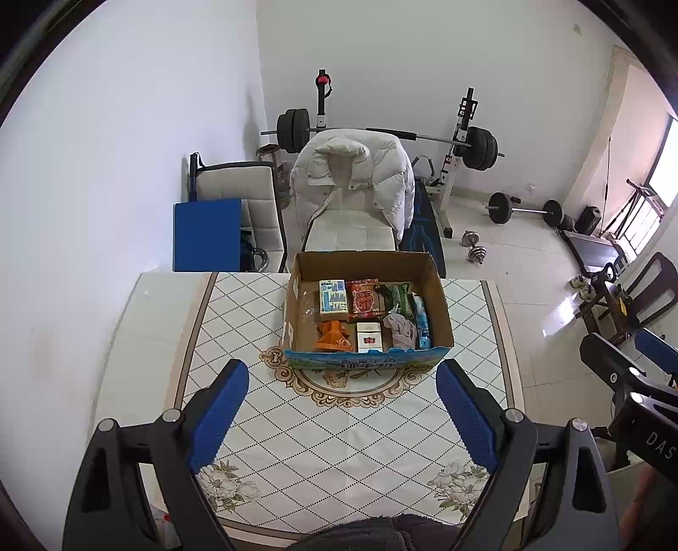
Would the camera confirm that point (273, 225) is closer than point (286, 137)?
Yes

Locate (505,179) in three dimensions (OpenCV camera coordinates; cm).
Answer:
(156.3, -102.1, 195.3)

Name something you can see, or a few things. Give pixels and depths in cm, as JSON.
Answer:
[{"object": "patterned table", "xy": [339, 432], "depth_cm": 47.6}, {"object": "small white-red box", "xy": [369, 337], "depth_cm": 58.6}, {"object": "green packet", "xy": [401, 295], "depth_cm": 60.8}, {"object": "grey cloth", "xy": [401, 331], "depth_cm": 54.7}, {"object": "barbell rack", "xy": [462, 140], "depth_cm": 146.2}, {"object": "blue-white packet", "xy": [333, 295], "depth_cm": 60.6}]

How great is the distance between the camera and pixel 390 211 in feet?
3.991

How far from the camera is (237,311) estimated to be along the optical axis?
0.642 metres

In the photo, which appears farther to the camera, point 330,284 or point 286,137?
point 286,137

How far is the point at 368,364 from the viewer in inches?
20.27

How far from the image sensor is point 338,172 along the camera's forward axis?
1.158 meters

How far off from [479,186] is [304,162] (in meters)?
1.797

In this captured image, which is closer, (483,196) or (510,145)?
(510,145)

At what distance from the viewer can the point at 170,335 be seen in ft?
1.941

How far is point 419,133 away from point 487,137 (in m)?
0.601

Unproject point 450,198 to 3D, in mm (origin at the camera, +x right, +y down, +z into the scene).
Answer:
(1014, -822, 2155)

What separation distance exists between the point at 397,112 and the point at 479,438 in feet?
6.939

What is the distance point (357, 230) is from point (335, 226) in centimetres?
11.1

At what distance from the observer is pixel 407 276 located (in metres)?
0.675

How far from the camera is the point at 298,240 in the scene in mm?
1743

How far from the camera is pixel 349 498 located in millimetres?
392
